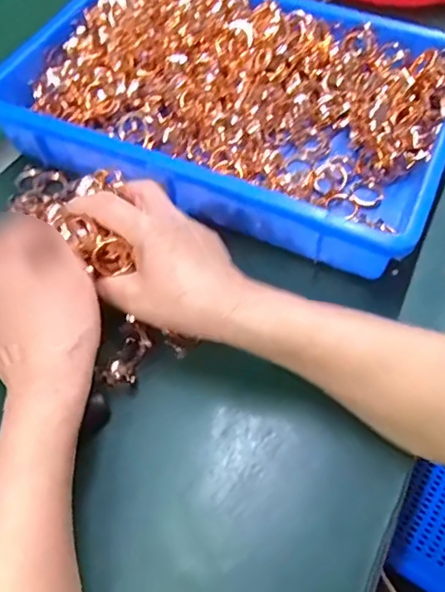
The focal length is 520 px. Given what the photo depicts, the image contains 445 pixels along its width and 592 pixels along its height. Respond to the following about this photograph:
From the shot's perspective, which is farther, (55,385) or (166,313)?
(166,313)

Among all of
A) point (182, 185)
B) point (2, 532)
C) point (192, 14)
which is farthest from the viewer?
point (192, 14)

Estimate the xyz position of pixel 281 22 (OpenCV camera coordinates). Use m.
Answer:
(0.053, -0.244, 0.471)

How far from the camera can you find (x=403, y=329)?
12.09 inches

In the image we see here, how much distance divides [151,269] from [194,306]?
35 millimetres

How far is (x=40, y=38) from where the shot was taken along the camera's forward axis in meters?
0.483

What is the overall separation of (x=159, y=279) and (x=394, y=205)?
0.220 metres

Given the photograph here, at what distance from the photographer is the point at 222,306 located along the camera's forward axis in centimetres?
30.6

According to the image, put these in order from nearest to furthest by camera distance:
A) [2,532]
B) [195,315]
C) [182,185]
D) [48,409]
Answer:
1. [2,532]
2. [48,409]
3. [195,315]
4. [182,185]

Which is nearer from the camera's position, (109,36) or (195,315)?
(195,315)

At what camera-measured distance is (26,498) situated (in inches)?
9.93

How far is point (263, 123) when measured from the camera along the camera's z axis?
0.462 m

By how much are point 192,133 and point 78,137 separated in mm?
102

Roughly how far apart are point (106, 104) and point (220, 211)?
0.153 m

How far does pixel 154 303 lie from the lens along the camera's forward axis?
1.033 feet

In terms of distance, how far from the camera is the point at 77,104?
1.510 feet

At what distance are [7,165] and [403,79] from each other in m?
0.358

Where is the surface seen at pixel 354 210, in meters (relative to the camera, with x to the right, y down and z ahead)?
(0.107, -0.070, 0.424)

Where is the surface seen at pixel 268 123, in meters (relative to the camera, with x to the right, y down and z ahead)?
(0.041, -0.153, 0.466)

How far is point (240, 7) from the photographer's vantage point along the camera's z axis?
1.576 ft

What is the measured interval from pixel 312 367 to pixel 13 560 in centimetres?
18.4

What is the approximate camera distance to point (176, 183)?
0.407 m
